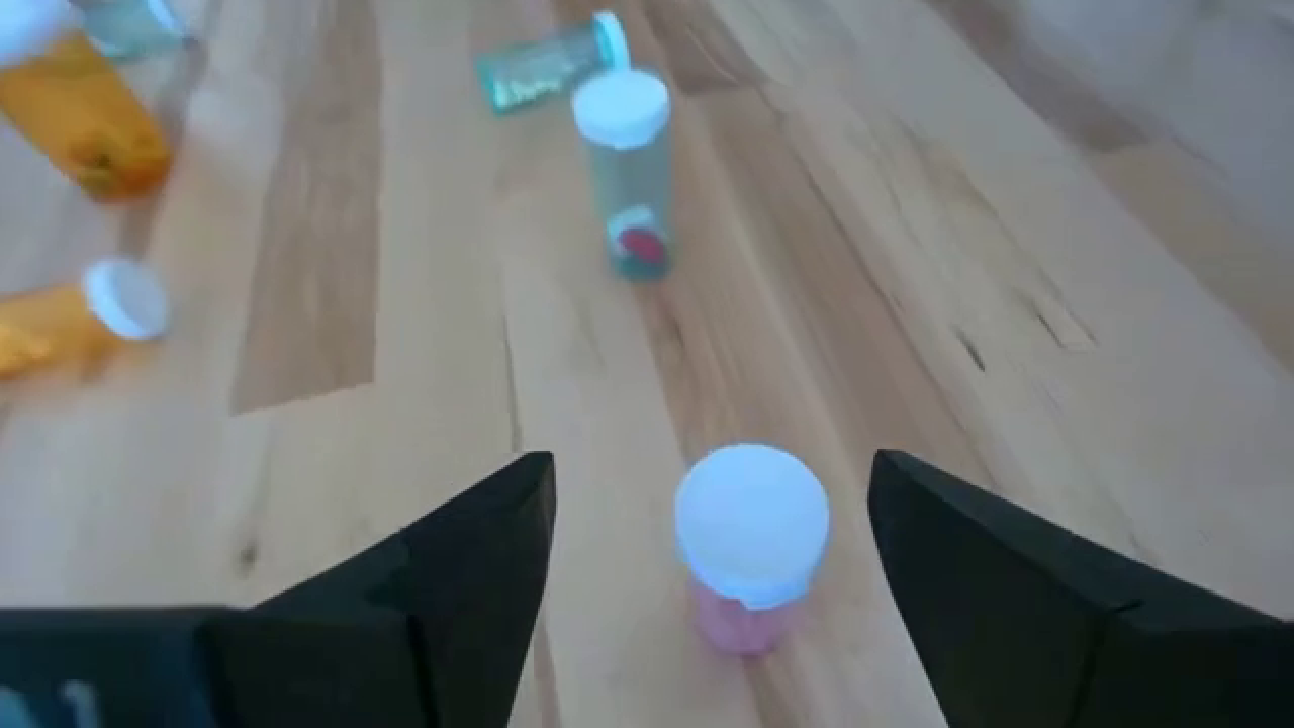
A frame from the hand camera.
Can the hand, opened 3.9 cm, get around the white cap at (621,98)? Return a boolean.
True

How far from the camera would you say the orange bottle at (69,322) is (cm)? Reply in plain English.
The camera is 21.0 cm from the orange bottle at (69,322).

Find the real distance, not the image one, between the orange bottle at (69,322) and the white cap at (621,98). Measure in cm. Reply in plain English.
Around 19.3 cm, point to point.

